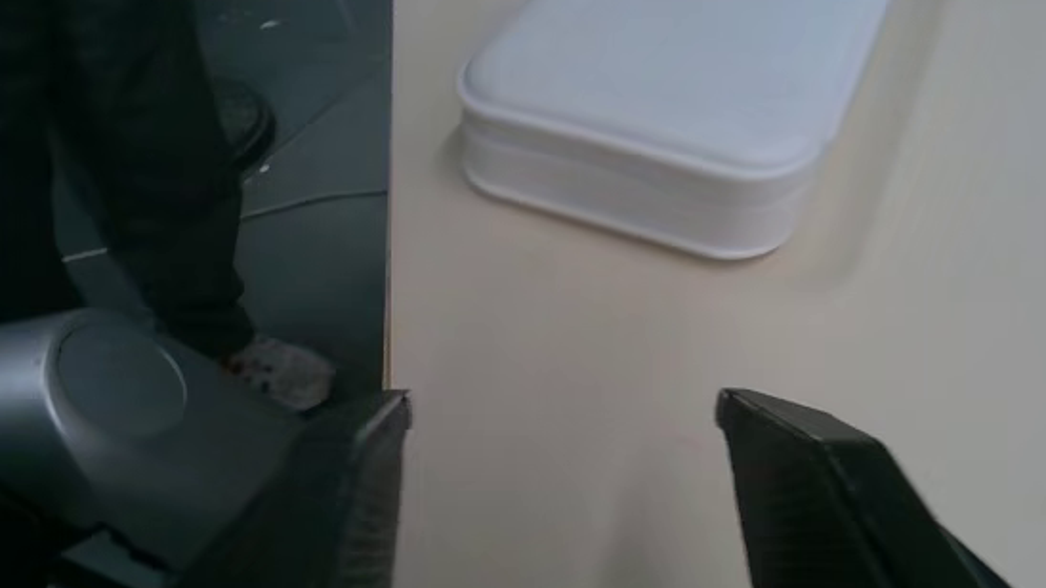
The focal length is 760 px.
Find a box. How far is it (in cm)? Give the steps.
Location: (712, 44)
Edge pixels: (527, 1), (851, 95)
Apparent span = sqrt((851 - 527)^2 + (95 - 1)^2) = 337 px
Physical span: about 8.5 cm
Depth = focal length * physical span / apparent span = 760 * 8.5 / 337 = 19.2 cm
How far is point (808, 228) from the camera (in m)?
0.19
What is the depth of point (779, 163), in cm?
15.7
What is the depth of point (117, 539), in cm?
33.9
